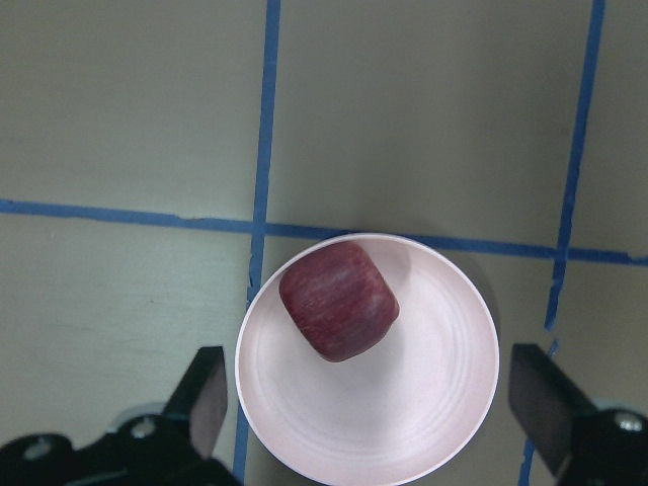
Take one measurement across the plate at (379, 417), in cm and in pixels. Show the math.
Real span: about 19.8 cm
Edges: (235, 359), (498, 359)
Span in pixels = 498 - 235 = 263 px
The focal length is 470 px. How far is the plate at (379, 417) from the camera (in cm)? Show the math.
Depth = focal length * real span / span in pixels = 470 * 19.8 / 263 = 35.4 cm
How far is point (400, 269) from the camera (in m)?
0.363
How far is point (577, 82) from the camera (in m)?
0.356
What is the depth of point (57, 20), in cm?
34.0
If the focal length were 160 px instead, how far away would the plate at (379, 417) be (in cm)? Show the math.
Depth = focal length * real span / span in pixels = 160 * 19.8 / 263 = 12.0 cm
